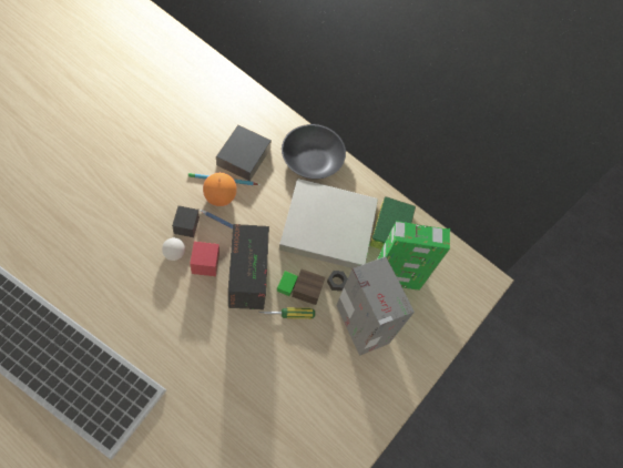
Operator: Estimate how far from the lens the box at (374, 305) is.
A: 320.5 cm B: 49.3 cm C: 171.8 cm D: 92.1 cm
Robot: D: 92.1 cm
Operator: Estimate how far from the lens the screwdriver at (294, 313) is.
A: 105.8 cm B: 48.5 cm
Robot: A: 105.8 cm
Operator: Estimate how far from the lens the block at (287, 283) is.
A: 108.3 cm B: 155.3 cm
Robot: A: 108.3 cm
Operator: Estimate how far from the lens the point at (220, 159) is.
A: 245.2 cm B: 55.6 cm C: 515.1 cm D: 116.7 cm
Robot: D: 116.7 cm
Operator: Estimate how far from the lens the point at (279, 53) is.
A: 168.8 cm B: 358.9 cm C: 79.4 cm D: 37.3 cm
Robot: A: 168.8 cm
